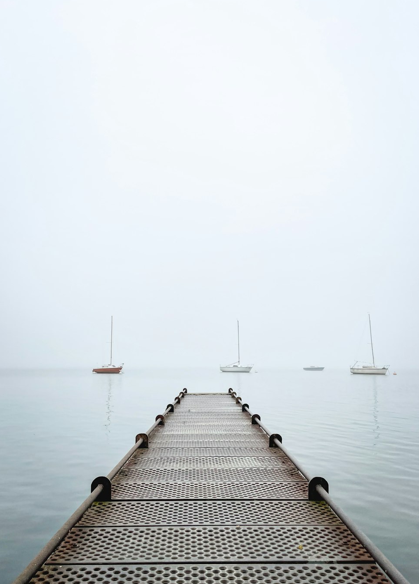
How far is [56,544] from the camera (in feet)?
12.0

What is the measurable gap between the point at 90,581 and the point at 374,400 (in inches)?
1356

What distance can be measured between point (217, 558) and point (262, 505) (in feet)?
4.97

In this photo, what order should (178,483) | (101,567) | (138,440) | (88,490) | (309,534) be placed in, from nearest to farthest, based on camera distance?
(101,567)
(309,534)
(178,483)
(138,440)
(88,490)

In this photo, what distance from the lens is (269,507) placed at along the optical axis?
493cm

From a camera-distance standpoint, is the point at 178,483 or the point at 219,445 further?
the point at 219,445

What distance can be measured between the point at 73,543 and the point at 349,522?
275 centimetres

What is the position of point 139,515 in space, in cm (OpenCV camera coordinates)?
(-81, 260, 463)

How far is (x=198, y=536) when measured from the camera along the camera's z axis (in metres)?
4.09

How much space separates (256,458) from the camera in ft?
24.2

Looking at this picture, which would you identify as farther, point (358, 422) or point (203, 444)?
point (358, 422)

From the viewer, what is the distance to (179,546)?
3.86m

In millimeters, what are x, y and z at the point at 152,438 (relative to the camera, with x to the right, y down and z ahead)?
(-1324, 3451, 9337)

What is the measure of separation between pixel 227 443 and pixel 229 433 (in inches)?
51.9

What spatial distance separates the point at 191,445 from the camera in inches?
337

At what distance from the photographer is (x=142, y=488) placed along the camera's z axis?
18.3ft

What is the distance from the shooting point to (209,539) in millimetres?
4010

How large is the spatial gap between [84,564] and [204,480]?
2.83 metres

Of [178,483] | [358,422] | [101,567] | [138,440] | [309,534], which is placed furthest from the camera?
[358,422]

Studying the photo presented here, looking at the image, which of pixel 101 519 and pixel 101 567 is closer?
pixel 101 567

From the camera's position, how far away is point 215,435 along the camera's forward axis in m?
9.78

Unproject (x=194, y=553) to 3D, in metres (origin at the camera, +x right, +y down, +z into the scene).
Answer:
(-0.14, 2.44, 3.71)

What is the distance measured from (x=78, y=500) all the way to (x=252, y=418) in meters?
4.80
